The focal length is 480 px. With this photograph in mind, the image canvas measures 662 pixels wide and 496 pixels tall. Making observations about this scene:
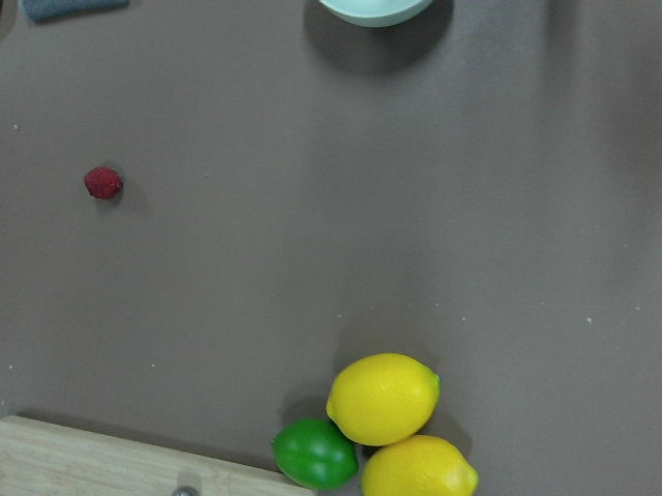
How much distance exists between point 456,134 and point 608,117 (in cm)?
12.1

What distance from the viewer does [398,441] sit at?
374mm

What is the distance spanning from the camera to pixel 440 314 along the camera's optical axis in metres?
0.410

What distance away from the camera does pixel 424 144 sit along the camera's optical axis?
1.374ft

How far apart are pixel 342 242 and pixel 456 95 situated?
16.1 cm

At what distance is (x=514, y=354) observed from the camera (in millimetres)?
397

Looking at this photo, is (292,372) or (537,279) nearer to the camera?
(537,279)

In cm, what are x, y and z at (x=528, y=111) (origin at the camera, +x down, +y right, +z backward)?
(-11.4, 16.5, -40.2)

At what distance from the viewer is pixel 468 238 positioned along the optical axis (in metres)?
0.408

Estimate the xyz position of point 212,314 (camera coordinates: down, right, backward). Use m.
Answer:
(0.065, -0.113, -0.452)

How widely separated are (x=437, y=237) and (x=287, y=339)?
0.163m

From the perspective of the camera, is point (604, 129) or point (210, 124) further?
point (210, 124)

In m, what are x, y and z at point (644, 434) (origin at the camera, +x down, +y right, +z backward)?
(0.148, 0.246, -0.375)

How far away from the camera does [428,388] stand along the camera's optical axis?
1.215 feet

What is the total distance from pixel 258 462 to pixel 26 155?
39.4 centimetres

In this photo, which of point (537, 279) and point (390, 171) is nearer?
point (537, 279)

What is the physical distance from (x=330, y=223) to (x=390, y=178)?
6.7cm

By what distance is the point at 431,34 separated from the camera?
1.383ft

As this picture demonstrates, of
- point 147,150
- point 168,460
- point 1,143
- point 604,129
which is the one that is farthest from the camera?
point 1,143

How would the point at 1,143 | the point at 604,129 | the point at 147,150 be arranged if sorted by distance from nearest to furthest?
the point at 604,129 → the point at 147,150 → the point at 1,143

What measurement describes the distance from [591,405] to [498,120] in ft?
0.807

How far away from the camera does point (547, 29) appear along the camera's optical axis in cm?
40.2

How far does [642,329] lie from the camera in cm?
37.8
